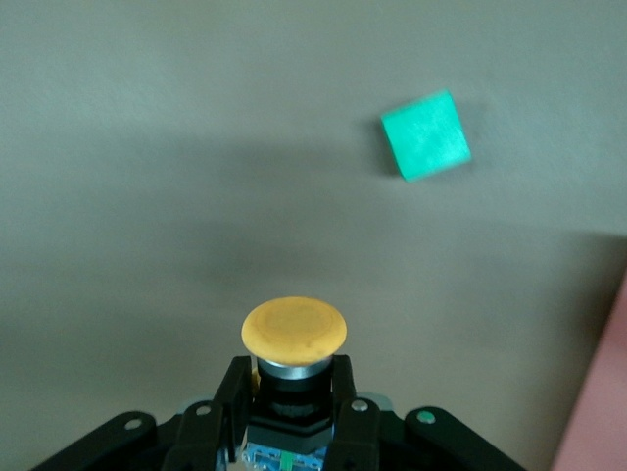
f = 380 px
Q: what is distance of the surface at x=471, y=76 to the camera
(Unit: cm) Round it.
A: ~30 centimeters.
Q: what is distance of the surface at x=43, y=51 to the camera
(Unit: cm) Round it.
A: ~34 centimeters.
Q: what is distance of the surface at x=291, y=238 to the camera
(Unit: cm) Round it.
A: ~35 centimeters.
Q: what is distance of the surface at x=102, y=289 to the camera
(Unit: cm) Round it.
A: ~39 centimeters.
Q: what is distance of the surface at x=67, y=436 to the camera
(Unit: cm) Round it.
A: ~44 centimeters.
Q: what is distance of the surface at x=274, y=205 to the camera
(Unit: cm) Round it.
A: ~34 centimeters.
